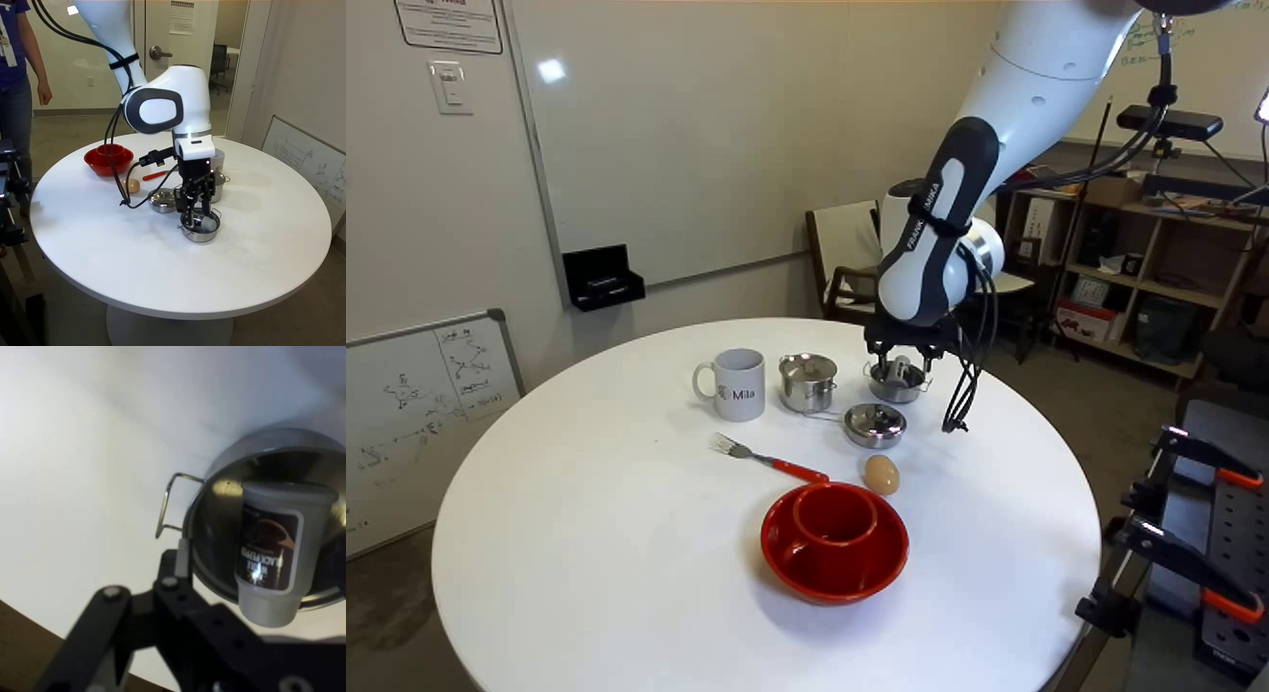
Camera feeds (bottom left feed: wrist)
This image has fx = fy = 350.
| required jaw opening for the dark pepper label near (268, 547) | 2.6 centimetres |
| camera depth of the dark pepper label near (268, 547) | 15.9 centimetres |
